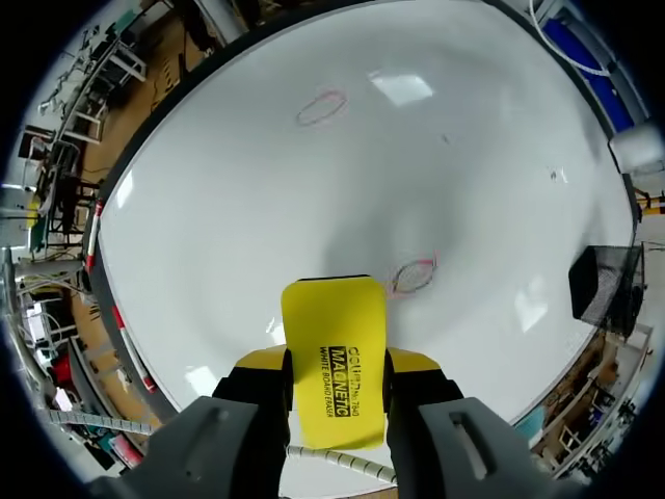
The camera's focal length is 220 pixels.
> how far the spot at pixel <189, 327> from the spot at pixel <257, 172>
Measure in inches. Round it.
7 inches
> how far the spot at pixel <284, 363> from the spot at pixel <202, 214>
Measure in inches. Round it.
6 inches
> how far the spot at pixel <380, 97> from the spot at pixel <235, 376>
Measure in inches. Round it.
9 inches
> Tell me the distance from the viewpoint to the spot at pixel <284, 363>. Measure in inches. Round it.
3 inches
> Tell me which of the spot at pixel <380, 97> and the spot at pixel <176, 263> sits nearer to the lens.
the spot at pixel <380, 97>
